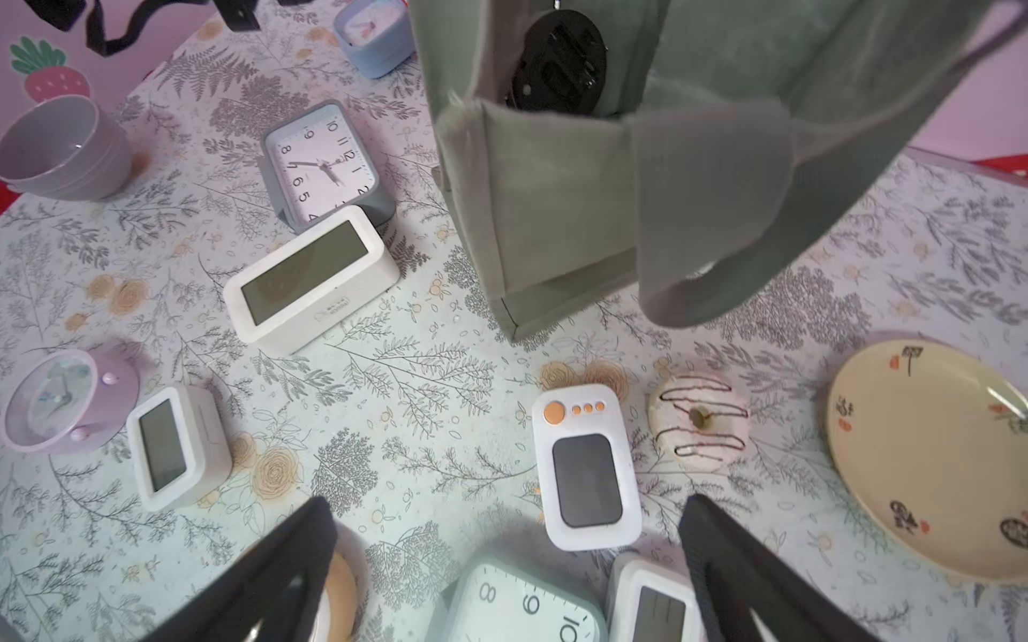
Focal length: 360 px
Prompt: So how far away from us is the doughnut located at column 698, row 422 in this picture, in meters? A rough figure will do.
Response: 0.27 meters

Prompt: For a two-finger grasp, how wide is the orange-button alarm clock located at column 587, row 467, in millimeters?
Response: 66 millimeters

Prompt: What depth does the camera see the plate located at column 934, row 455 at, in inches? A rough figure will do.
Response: 11 inches

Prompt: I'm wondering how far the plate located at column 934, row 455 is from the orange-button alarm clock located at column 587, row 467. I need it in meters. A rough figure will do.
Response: 0.26 meters

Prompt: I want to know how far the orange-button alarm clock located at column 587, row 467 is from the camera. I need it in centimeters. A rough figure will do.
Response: 26 centimeters

